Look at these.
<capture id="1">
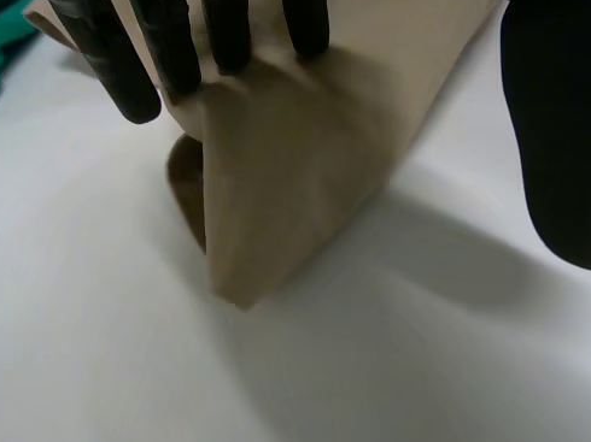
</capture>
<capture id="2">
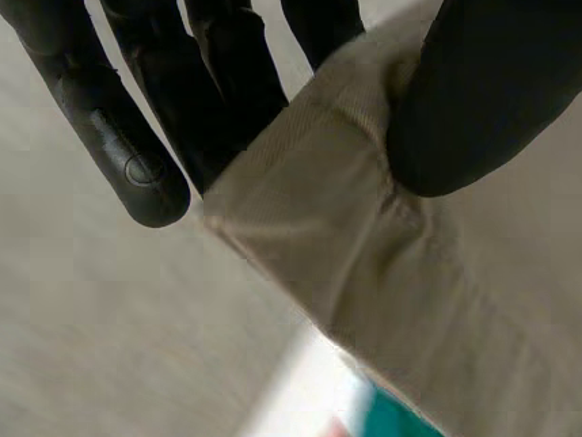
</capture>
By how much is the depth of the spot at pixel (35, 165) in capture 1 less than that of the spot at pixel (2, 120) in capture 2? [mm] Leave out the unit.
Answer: 336
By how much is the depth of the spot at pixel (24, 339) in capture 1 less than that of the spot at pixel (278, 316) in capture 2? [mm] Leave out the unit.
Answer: 516
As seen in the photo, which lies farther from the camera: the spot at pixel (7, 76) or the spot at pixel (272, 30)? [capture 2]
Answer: spot at pixel (272, 30)
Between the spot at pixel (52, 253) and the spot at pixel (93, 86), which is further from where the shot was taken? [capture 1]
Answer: spot at pixel (93, 86)
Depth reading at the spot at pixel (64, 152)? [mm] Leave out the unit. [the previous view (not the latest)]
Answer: 291
